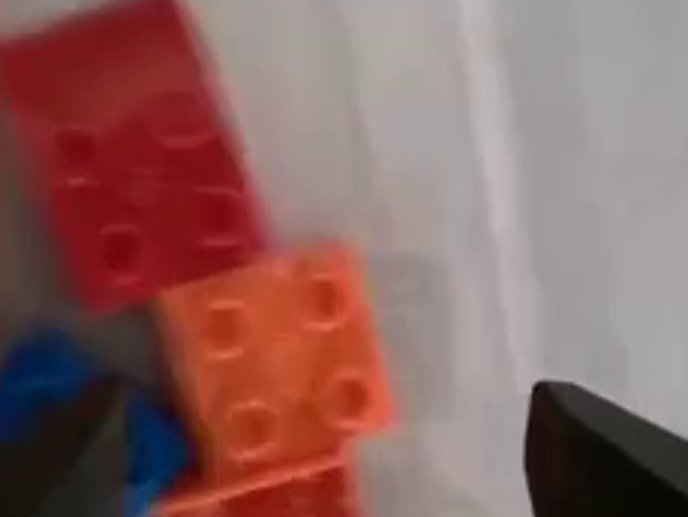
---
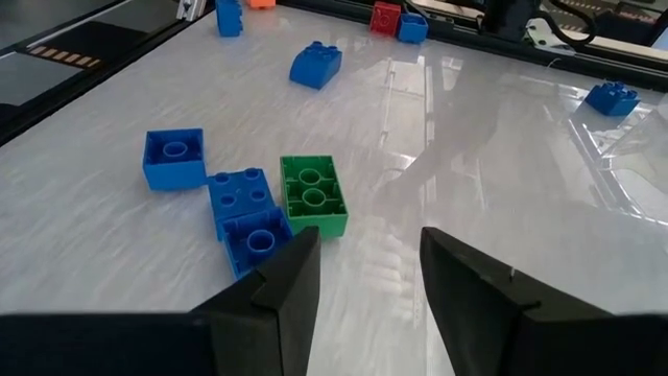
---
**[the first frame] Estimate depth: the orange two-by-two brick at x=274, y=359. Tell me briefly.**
Close to 15 centimetres.

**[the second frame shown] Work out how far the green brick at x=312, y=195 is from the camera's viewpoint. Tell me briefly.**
It's roughly 19 centimetres from the lens.

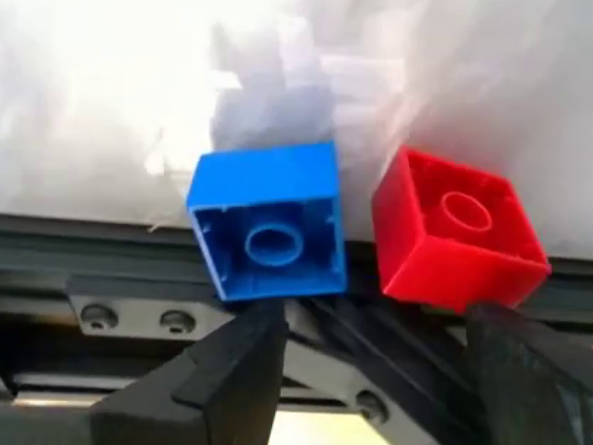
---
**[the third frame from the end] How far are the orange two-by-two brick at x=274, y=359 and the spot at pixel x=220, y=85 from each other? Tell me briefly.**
About 5 centimetres.

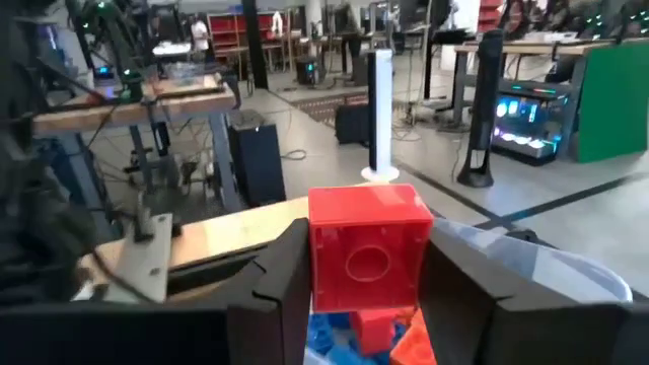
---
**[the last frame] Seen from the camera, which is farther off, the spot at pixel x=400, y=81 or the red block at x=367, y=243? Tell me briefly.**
That would be the spot at pixel x=400, y=81.

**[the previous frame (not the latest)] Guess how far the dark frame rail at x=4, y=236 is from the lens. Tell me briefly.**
Maybe 12 centimetres.

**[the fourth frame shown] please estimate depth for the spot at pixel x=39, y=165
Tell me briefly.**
It's about 24 centimetres away.

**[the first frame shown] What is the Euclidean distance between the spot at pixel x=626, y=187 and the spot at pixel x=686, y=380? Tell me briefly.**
Close to 4 centimetres.

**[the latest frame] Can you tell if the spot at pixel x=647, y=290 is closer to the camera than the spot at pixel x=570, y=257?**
No

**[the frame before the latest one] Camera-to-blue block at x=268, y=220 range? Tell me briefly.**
About 9 centimetres from the camera.

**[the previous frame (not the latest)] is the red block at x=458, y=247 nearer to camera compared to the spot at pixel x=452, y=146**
Yes

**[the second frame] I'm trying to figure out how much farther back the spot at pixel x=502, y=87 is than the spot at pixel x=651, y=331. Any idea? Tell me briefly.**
Roughly 33 centimetres.

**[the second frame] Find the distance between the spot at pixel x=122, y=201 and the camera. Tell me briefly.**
19 centimetres or so.

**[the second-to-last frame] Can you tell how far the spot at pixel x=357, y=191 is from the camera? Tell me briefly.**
11 centimetres or so.

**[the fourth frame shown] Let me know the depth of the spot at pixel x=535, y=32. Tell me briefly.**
Around 262 centimetres.

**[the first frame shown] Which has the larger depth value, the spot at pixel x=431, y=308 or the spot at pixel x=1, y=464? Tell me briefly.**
The spot at pixel x=431, y=308, it's more distant.

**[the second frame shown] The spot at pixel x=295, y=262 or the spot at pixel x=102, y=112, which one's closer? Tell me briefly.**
Going with the spot at pixel x=295, y=262.

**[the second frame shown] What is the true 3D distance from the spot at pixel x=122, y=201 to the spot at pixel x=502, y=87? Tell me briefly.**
Just about 37 centimetres.

